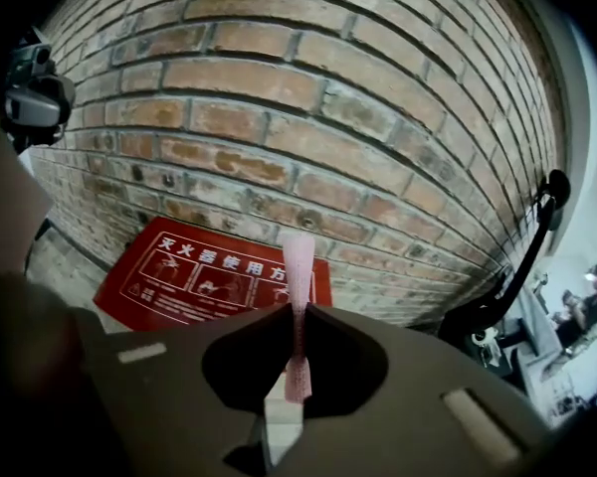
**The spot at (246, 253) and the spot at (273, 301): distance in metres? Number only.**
0.093

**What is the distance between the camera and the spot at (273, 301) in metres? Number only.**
0.208

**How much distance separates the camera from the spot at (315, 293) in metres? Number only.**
0.241

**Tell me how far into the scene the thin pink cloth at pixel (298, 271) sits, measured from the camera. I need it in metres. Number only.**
0.102

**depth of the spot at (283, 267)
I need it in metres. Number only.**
0.256

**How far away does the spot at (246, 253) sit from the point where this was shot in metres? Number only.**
0.249

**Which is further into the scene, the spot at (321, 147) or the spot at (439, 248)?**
spot at (439, 248)

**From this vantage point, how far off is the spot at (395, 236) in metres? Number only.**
0.286

